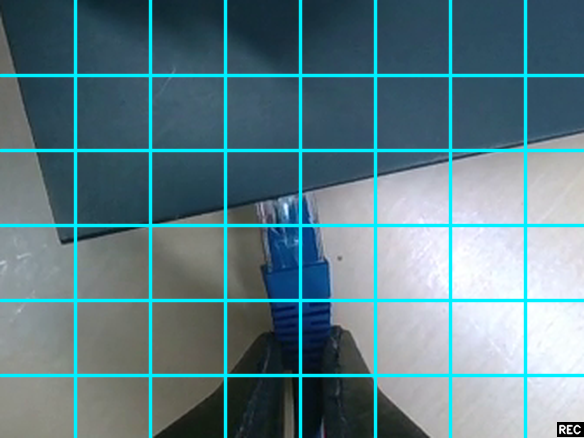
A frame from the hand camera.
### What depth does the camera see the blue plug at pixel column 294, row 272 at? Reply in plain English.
About 0.138 m from the camera.

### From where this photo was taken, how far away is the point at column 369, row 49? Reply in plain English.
Estimated at 0.129 m.

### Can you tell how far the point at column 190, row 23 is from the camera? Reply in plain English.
Looks like 0.124 m.

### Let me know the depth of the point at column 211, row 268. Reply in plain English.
The camera is 0.149 m from the point at column 211, row 268.

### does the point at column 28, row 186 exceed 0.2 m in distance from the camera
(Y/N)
N

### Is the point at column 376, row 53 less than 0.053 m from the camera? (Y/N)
N

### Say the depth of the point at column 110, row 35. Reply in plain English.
Maybe 0.122 m.

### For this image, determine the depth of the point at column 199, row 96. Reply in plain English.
Close to 0.125 m.

